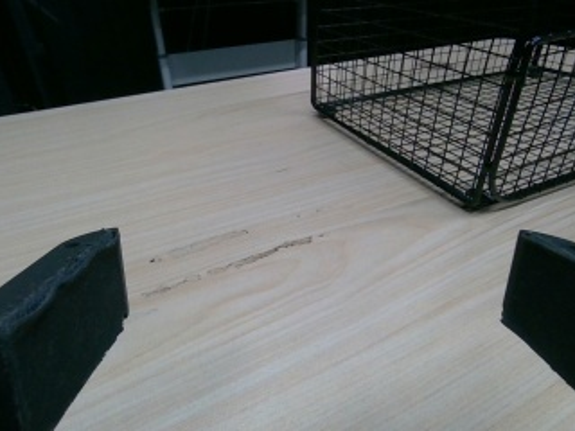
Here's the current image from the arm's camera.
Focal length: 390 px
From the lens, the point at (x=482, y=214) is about 24 centimetres away.
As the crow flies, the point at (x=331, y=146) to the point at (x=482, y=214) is 14 centimetres.
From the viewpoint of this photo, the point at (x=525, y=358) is 16 centimetres away.
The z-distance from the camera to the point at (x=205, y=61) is 170 centimetres.
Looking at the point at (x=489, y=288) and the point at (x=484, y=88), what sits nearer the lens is the point at (x=489, y=288).
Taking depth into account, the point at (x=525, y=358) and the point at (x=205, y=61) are 177 centimetres apart.
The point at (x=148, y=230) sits 24 centimetres from the camera.
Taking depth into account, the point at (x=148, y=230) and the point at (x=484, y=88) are 41 centimetres apart.
